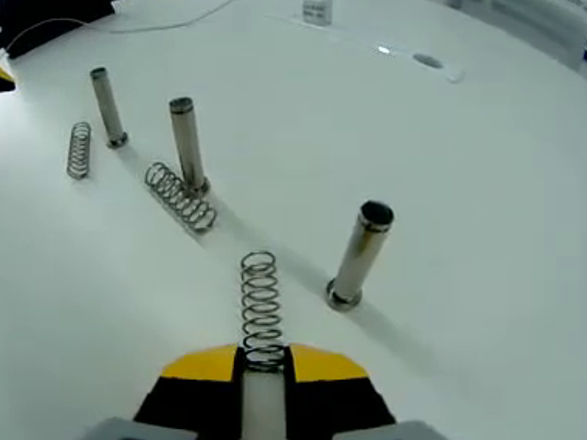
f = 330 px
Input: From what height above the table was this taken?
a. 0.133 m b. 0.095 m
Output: a
